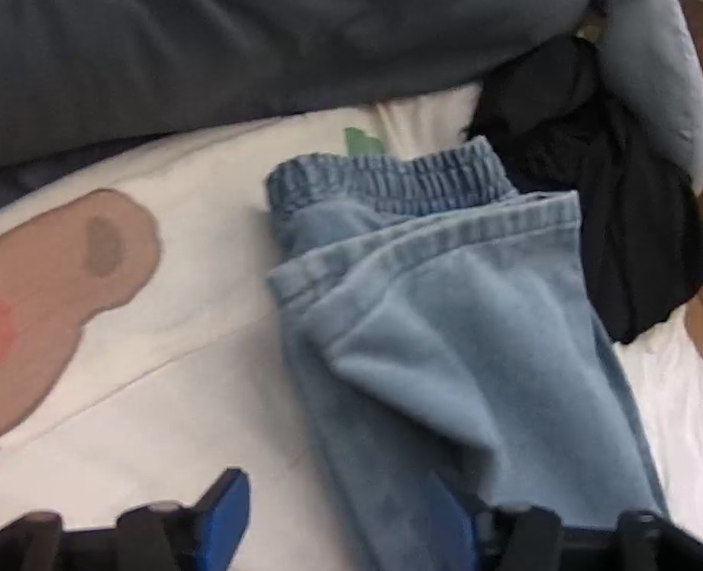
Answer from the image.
### Guess how far the spot at pixel column 146, row 194 is from the lens. Answer in a sentence.
The scene depth at the spot at pixel column 146, row 194 is 29.7 cm.

### Guess how far the black garment at column 626, row 214 is from the lens. Answer in a sentence.
The scene depth at the black garment at column 626, row 214 is 40.5 cm.

### Guess how far the jeans at column 443, row 344 is from the lens. Answer in a sentence.
The scene depth at the jeans at column 443, row 344 is 27.6 cm.

### Guess how far the elastic waistband at column 397, row 176 is from the lens. Answer in a sentence.
The scene depth at the elastic waistband at column 397, row 176 is 32.6 cm.

